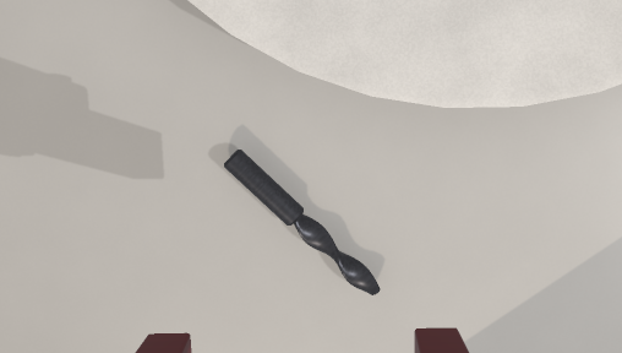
[INFO] depth reading for the spot at (380, 223): 0.231 meters
[INFO] range to the spot at (322, 163): 0.227 meters
[INFO] depth reading for the spot at (232, 182): 0.231 meters
